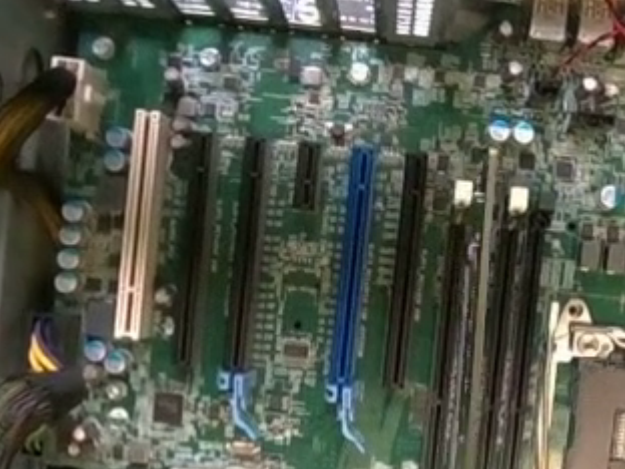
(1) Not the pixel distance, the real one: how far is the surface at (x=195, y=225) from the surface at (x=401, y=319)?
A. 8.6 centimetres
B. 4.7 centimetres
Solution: A.
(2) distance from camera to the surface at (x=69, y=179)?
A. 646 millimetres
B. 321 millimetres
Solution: B.
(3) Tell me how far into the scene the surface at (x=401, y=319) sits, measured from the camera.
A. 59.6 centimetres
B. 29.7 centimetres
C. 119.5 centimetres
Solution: B.
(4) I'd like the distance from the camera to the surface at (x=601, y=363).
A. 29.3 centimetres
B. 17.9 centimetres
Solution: A.
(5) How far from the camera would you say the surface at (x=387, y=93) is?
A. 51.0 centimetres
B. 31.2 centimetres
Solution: B.
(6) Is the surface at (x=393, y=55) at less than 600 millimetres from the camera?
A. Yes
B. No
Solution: A.
